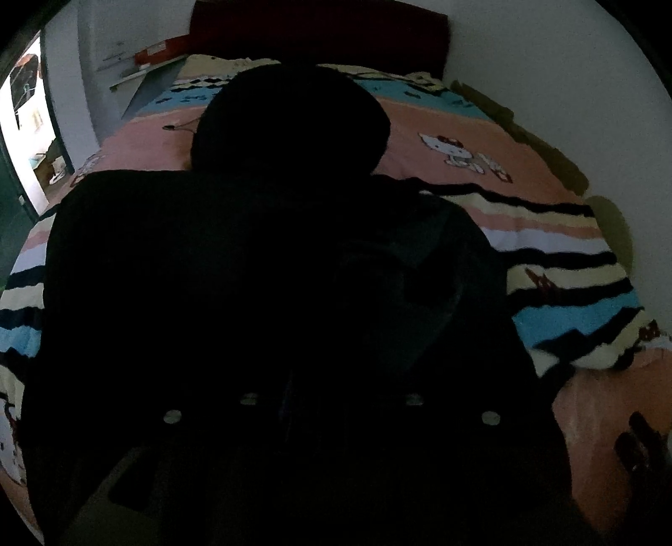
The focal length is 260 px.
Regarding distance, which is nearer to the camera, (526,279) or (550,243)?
(526,279)

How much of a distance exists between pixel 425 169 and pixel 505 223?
19.0cm

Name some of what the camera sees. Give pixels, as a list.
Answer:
- red headboard [318,33]
- large black hooded garment [251,273]

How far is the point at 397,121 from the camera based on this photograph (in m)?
0.620

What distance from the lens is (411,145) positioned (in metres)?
0.524

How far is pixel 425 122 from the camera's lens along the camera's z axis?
66.1cm

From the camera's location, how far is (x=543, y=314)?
22.5 centimetres

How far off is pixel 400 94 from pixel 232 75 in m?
0.775

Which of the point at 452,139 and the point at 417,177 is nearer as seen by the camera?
the point at 417,177

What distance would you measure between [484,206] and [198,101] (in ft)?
3.149

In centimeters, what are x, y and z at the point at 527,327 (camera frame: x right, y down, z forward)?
(20.9, 4.7, 21.7)

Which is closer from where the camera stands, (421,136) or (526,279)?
(526,279)

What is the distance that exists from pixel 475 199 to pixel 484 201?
1.18 inches

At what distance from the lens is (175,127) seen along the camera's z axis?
49.8 cm

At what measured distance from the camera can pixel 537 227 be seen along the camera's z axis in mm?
387

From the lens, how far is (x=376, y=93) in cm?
79.7

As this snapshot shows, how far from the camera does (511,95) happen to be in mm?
676

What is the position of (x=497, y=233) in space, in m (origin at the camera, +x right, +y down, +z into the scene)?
(0.271, -0.082, 0.358)
